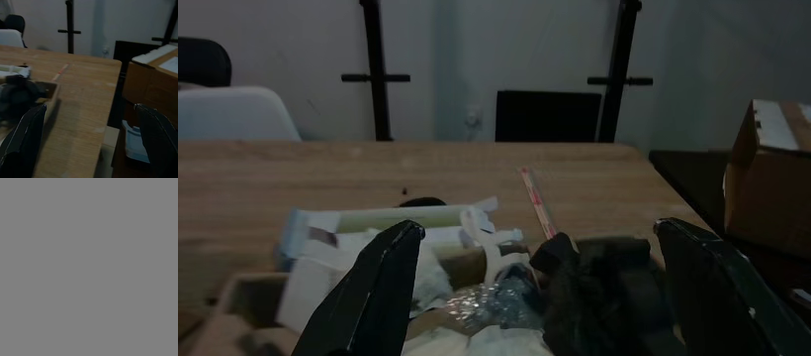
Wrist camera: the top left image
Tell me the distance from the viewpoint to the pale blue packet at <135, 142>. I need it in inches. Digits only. 12.2
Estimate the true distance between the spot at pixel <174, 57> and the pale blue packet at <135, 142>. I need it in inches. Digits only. 10.0
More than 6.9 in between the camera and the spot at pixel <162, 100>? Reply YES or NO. YES
